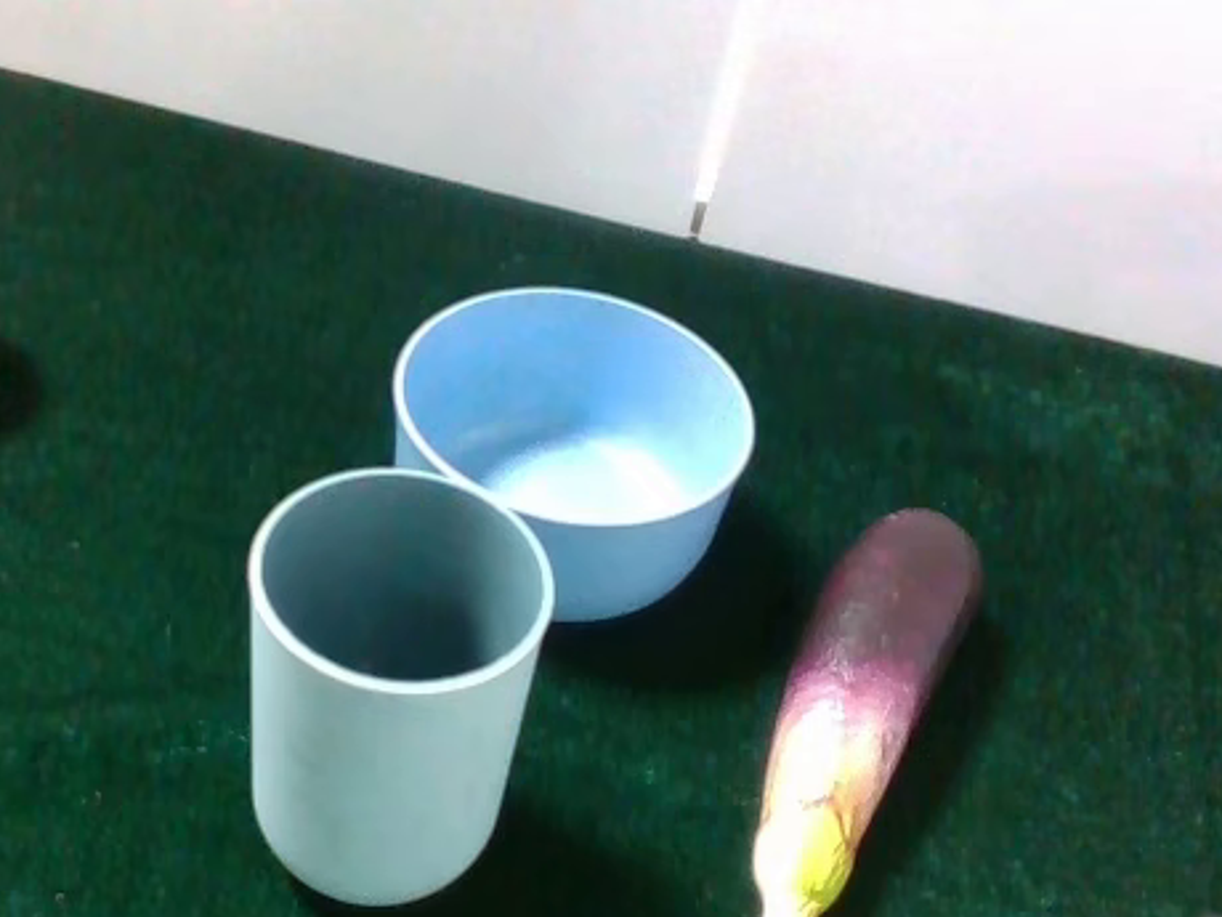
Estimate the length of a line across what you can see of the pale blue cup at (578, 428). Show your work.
Physical span ≈ 11.6 cm
Edges: (451, 305), (705, 551)
Apparent span = √((705 − 451)² + (551 − 305)²) = 354 px
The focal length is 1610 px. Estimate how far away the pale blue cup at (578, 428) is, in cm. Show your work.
Distance from the camera = focal length × physical span ÷ apparent span = 1610 × 11.6 ÷ 354 = 52.8 cm
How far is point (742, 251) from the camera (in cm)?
69.4
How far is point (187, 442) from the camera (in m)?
0.551
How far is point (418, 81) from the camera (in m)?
0.678
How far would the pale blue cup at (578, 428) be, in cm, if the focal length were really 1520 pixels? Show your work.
Distance from the camera = focal length × physical span ÷ apparent span = 1520 × 11.6 ÷ 354 = 49.8 cm
